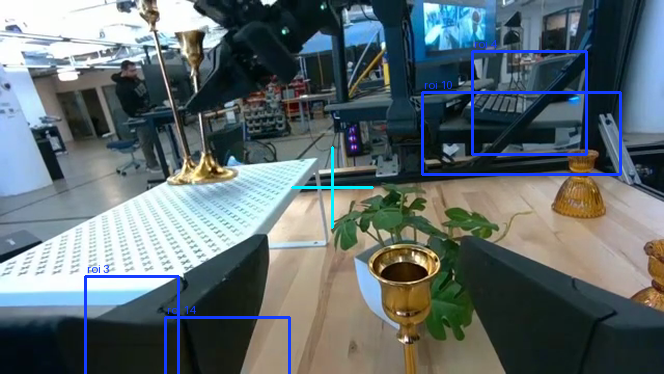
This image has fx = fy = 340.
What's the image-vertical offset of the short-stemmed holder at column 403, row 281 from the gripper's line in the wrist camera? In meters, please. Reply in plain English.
It's 0.042 metres down.
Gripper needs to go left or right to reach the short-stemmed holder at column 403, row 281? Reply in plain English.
It's right for the short-stemmed holder at column 403, row 281.
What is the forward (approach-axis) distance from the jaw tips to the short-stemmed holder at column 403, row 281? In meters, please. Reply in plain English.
Estimated 0.042 metres.
